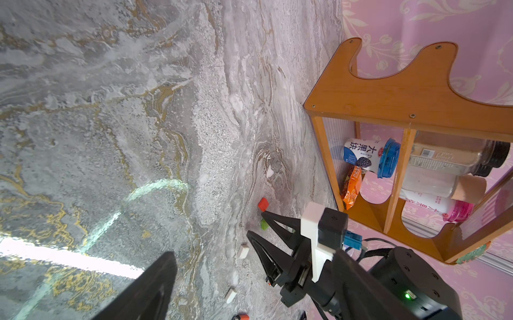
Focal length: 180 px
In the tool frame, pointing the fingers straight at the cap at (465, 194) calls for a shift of 38.4 cm right and 11.5 cm down.
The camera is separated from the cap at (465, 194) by 32.6 cm.
